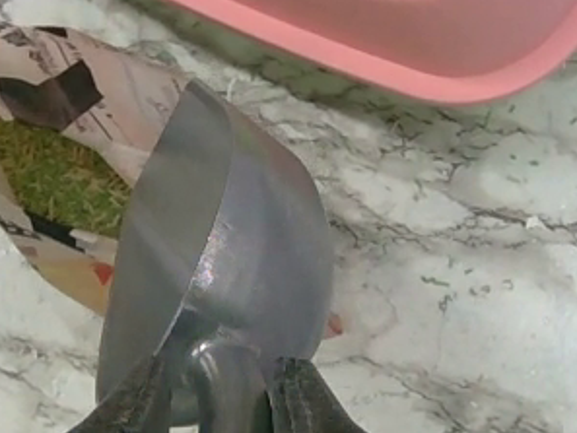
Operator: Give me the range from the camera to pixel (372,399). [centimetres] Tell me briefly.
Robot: Somewhere near 43.7 centimeters.
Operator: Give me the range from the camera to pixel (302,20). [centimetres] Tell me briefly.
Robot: Somewhere near 37.2 centimeters.
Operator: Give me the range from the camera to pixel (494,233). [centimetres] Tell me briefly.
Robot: Somewhere near 43.4 centimeters.
